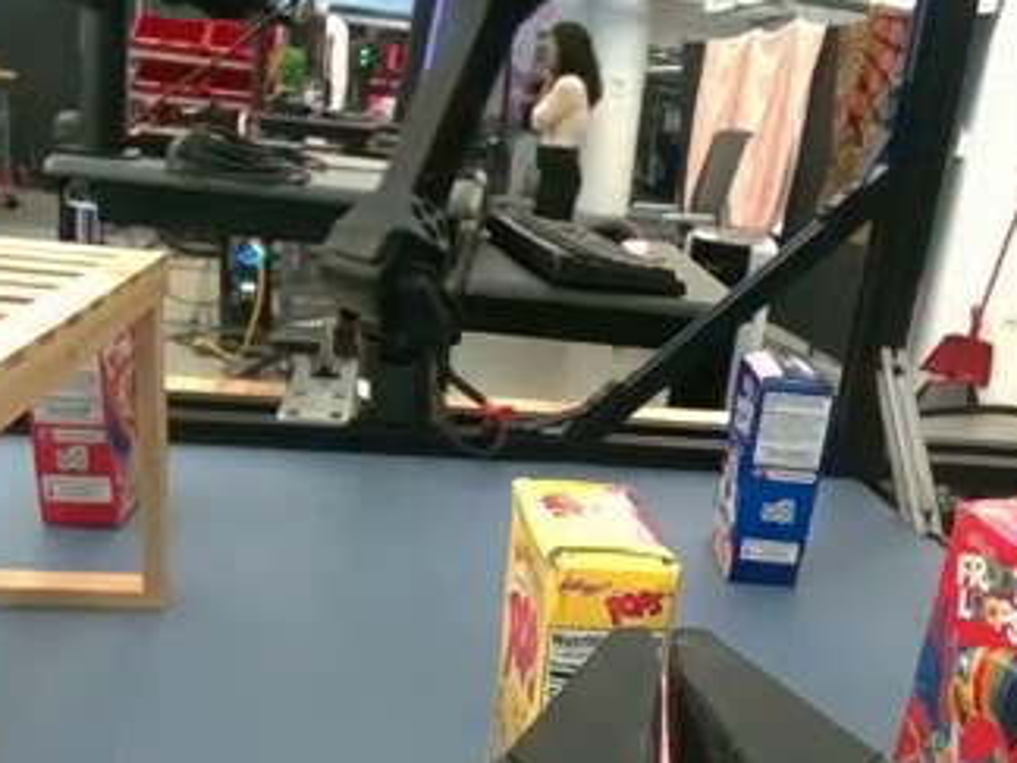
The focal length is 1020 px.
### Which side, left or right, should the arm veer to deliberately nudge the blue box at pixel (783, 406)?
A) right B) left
A)

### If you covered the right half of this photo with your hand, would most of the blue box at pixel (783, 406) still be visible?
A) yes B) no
B)

